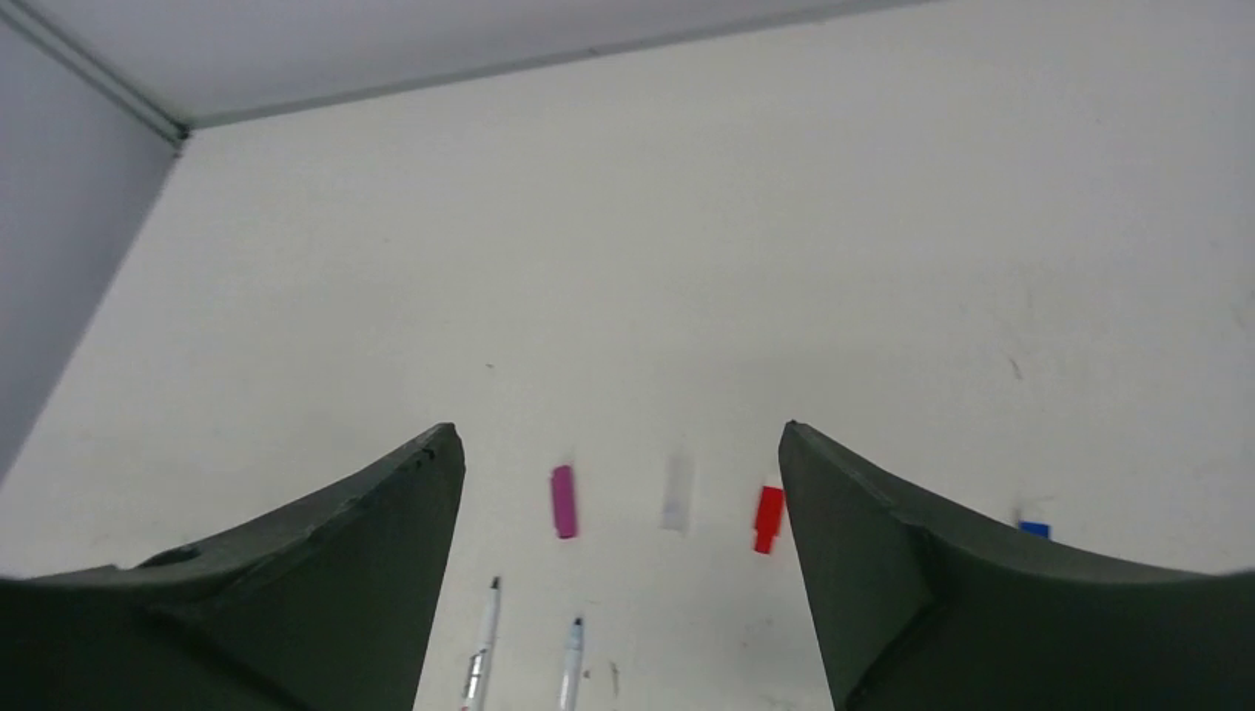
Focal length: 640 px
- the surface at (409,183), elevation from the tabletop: 0.0 cm
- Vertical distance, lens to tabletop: 35.0 cm
